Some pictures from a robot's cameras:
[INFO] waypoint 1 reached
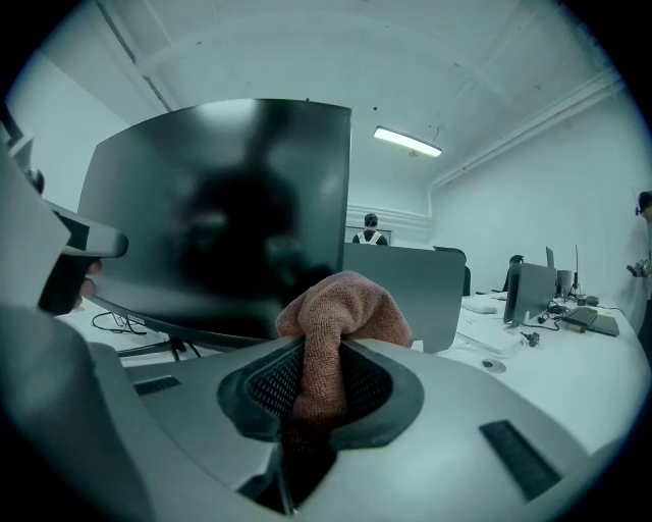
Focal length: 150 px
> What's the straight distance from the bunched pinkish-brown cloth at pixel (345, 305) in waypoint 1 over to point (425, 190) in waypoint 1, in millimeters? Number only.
4097
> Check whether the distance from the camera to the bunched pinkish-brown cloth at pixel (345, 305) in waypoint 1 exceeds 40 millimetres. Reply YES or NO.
YES.
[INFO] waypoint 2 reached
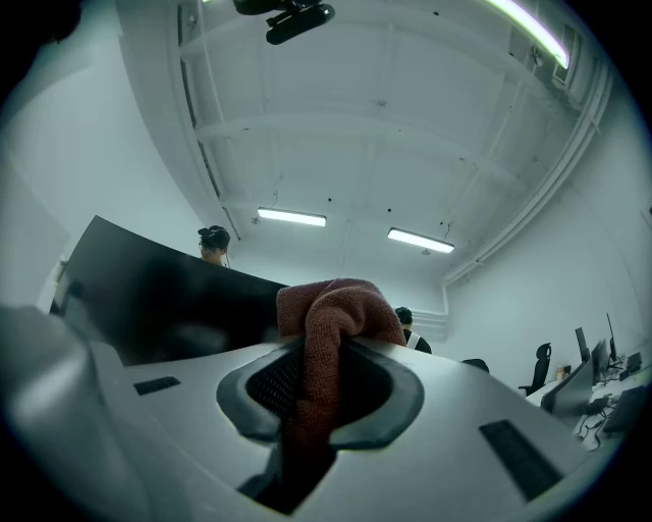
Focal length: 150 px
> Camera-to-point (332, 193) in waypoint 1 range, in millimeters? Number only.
186
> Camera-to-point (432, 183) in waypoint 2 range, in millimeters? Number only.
1929
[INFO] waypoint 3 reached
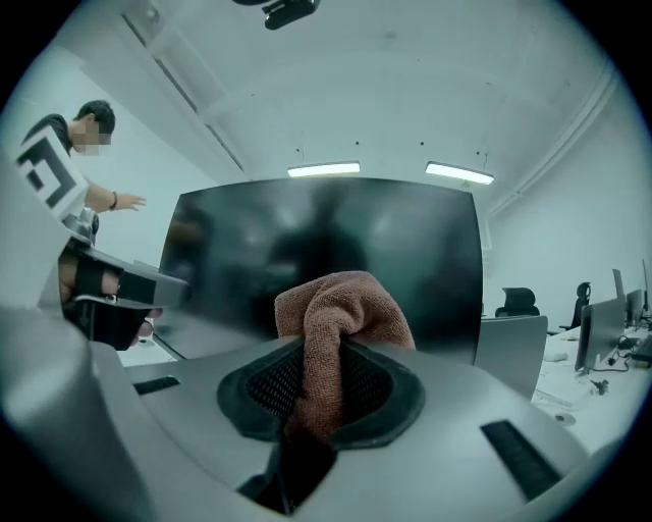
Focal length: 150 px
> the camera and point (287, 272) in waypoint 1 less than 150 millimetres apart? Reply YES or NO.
NO.
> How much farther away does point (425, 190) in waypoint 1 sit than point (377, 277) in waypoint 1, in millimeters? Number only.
2764
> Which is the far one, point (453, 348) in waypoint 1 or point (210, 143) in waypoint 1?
point (453, 348) in waypoint 1
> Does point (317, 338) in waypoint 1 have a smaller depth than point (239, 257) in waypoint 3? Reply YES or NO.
YES.
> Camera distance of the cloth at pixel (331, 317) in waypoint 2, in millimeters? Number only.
91
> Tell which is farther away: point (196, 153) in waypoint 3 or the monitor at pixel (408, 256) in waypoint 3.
point (196, 153) in waypoint 3
